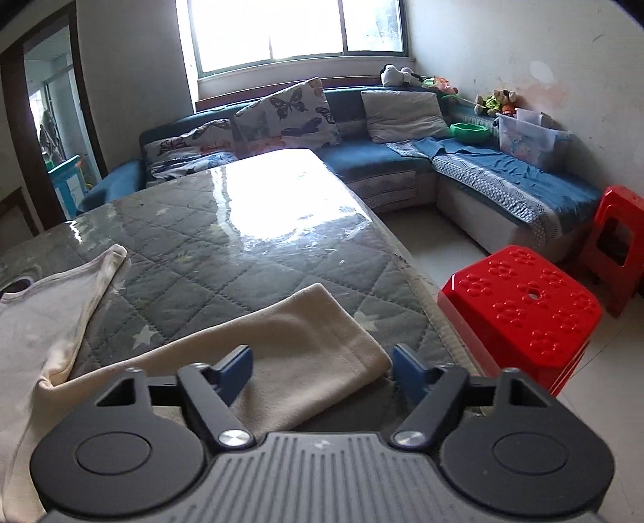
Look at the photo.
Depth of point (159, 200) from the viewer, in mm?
431 mm
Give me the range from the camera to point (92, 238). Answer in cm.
36.6 cm
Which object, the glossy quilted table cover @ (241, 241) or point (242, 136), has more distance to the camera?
point (242, 136)
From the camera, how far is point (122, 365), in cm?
13.8 cm
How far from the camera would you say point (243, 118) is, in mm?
1641 mm
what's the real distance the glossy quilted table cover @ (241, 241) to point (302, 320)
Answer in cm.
13.9 cm
